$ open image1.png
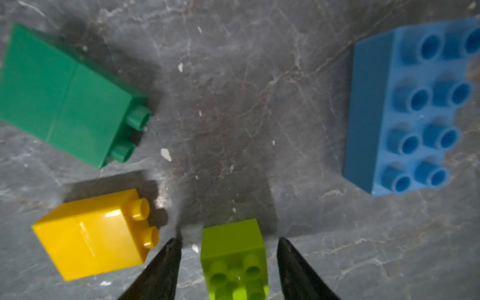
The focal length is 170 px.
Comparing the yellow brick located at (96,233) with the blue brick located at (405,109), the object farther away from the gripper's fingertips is the blue brick.
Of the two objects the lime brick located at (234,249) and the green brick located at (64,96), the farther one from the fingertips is the green brick.
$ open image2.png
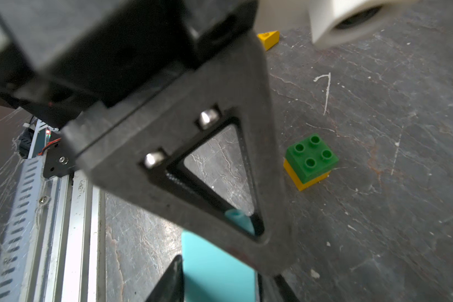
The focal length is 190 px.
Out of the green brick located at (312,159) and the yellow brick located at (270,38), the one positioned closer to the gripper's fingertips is the green brick.
